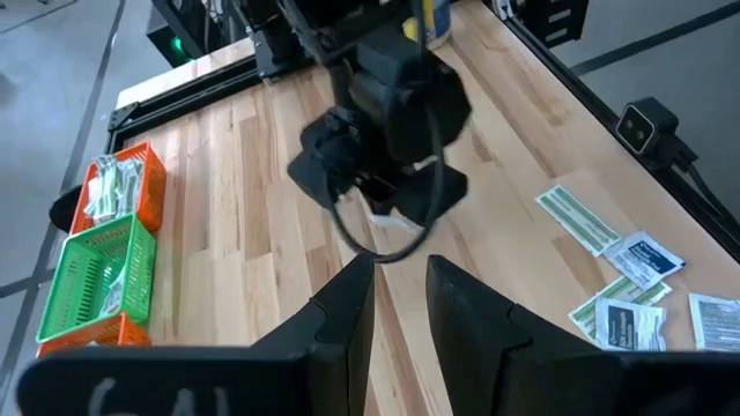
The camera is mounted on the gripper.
The real-world distance between the spot at pixel 681,195 and the spot at pixel 518,194 is approximately 0.16 m.
The camera sees the spot at pixel 681,195 at a depth of 0.38 m.
Comparing the spot at pixel 204,19 and the spot at pixel 518,194, the more distant object is the spot at pixel 204,19.
In the depth comparison of the spot at pixel 304,87 and the spot at pixel 39,65, the closer one is the spot at pixel 304,87.
The spot at pixel 716,142 lies at roughly 1.29 m from the camera.
The spot at pixel 102,39 is at a depth of 3.19 m.
Between the spot at pixel 102,39 and the spot at pixel 39,65, the distance is 0.58 m.
